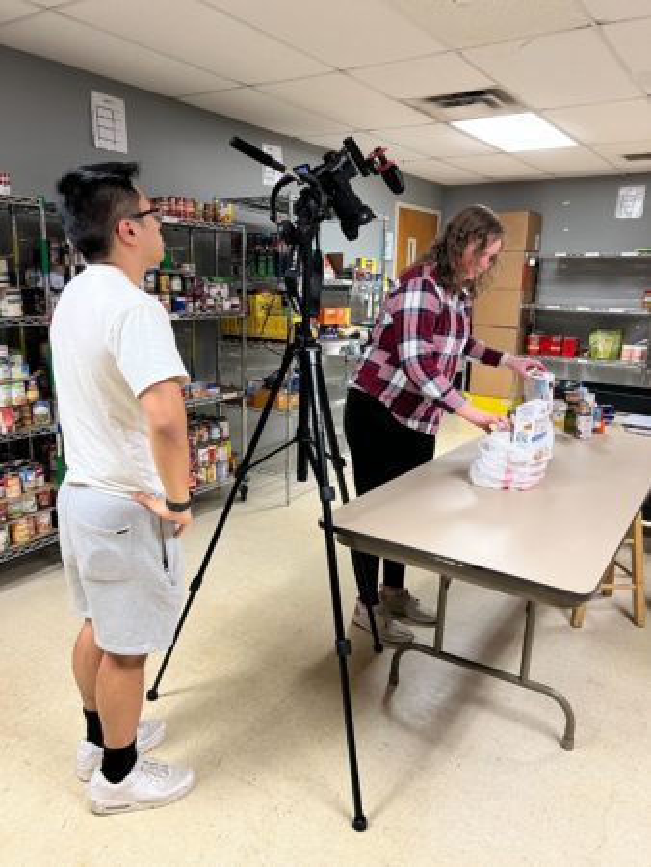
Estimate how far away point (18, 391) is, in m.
2.619
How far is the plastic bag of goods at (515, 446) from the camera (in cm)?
186.8
